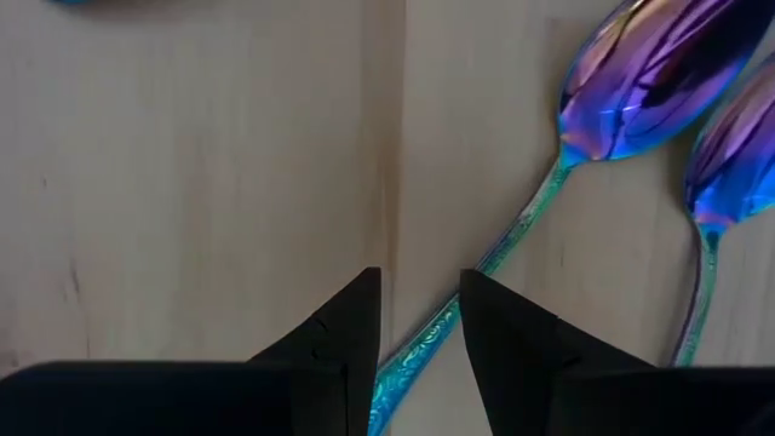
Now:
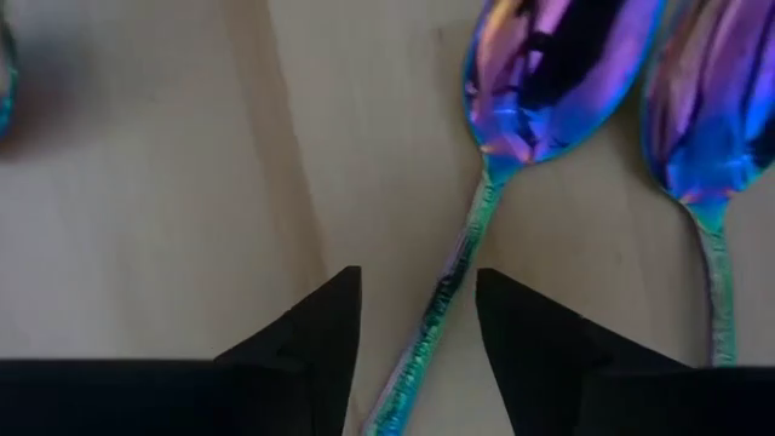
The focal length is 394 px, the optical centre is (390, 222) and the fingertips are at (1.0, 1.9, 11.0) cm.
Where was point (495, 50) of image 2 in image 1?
[621, 49]
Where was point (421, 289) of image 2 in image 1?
[463, 261]
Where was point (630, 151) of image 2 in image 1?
[672, 168]
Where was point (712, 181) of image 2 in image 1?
[727, 209]
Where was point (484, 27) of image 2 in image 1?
[616, 24]
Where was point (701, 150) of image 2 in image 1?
[734, 181]
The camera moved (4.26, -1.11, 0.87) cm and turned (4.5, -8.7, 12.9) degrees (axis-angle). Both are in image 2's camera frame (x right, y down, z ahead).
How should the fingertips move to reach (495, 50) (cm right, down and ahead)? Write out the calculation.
In image 1: (621, 49)
Lens distortion: small
Corrected for the turn = (621, 49) rotated by (-4.5, 8.7, -12.9) degrees = (652, 13)
Disparity in x = 652 − 495 = 157 px
Pixels from centre = 652 − 390 = 262 px
Depth = (focal length × move right − pixels from centre × move ahead) ÷ disparity = (394 × 4.26 − 262 × 0.87) ÷ 157 = (1678.44 − 227.94) ÷ 157 = 1450.5 ÷ 157 = 9.2 cm
Right of the camera = (x − centre x) × depth ÷ focal length = (495 − 390) × 9.2 ÷ 394 = 2.5 cm
Down from the camera = (y − centre y) × depth ÷ focal length = (50 − 222) × 9.2 ÷ 394 = -4.0 cm
Offset = (right, down, depth) − fingertips = (2.5, -4.0, 9.2) − (1.0, 1.9, 11.0) = (1.5, -5.9, -1.8) cm
Between the fingers? no
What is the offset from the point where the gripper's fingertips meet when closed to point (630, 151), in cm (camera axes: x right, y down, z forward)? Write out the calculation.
In image 1: (672, 168)
Lens distortion: small
Corrected for the turn = (672, 168) rotated by (-4.5, 8.7, -12.9) degrees = (749, 118)
Disparity in x = 749 − 630 = 119 px
Pixels from centre = 749 − 390 = 359 px
Depth = (focal length × move right − pixels from centre × move ahead) ÷ disparity = (394 × 4.26 − 359 × 0.87) ÷ 119 = (1678.44 − 312.33) ÷ 119 = 1366.11 ÷ 119 = 11.5 cm
Right of the camera = (x − centre x) × depth ÷ focal length = (630 − 390) × 11.5 ÷ 394 = 7.0 cm
Down from the camera = (y − centre y) × depth ÷ focal length = (151 − 222) × 11.5 ÷ 394 = -2.1 cm
Offset = (right, down, depth) − fingertips = (7.0, -2.1, 11.5) − (1.0, 1.9, 11.0) = (6.0, -4.0, 0.5) cm
Between the fingers? no
